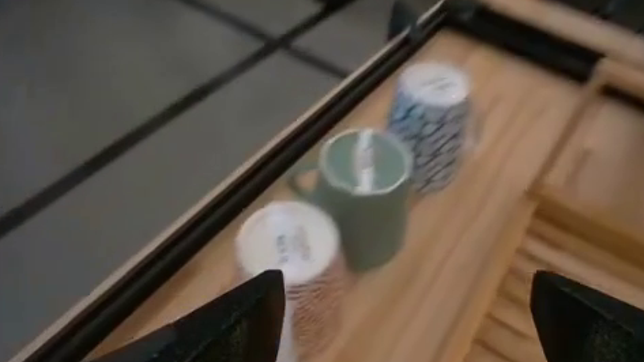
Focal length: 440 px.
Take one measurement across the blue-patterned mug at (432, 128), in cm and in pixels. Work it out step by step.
Actual size ≈ 12.6 cm
Endpoints: (420, 63), (444, 187)
Size in pixels = √((444 - 420)² + (187 - 63)²) = 126 px
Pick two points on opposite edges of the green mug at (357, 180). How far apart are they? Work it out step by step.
Actual size ≈ 11.1 cm
Endpoints: (328, 140), (403, 241)
Size in pixels = √((403 - 328)² + (241 - 140)²) = 126 px
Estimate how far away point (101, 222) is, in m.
1.35
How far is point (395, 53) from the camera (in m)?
0.58
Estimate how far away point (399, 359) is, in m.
0.35
